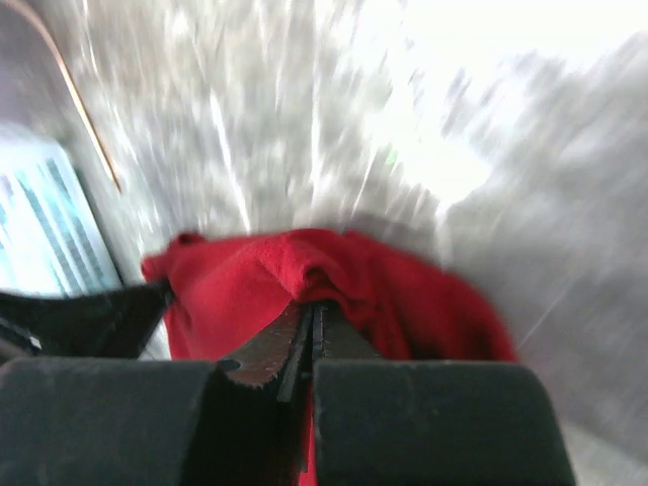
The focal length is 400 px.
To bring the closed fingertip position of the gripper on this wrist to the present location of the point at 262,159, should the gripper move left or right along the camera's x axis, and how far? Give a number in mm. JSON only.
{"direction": "left", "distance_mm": 23}

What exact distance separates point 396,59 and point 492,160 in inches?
1.42

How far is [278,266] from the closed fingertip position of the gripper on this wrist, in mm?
17

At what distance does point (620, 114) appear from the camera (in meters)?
0.074

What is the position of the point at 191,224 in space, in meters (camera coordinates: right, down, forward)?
(-0.087, -0.010, 0.246)

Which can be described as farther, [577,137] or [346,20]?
[346,20]

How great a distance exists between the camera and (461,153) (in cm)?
10.0

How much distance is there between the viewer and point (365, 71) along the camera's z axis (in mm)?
111

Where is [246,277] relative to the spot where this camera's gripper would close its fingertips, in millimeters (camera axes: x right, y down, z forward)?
(-34, -2, 32)

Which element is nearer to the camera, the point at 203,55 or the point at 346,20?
the point at 346,20

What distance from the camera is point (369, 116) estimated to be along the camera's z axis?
116 mm

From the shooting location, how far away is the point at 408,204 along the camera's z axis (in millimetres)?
119

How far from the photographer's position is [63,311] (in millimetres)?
233

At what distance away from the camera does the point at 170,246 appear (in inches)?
10.44

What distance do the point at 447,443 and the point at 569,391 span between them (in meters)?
0.098

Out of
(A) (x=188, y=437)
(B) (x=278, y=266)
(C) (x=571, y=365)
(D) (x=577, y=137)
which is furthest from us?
(B) (x=278, y=266)

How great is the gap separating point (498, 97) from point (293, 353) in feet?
0.235

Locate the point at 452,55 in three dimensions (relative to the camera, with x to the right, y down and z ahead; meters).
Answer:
(0.028, -0.043, 0.092)

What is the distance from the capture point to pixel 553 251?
94 mm

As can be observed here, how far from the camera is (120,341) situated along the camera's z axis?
0.821 feet

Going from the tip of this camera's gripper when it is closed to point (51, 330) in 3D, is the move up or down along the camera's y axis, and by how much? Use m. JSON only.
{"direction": "down", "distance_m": 0.033}

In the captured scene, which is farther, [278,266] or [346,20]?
[278,266]

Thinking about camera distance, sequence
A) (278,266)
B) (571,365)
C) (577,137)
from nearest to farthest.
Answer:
(577,137) < (571,365) < (278,266)

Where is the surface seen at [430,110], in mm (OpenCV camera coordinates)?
(25, -33, 102)

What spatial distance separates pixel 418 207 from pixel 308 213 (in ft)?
0.172

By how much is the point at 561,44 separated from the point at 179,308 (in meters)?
0.272

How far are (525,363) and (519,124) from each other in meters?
0.067
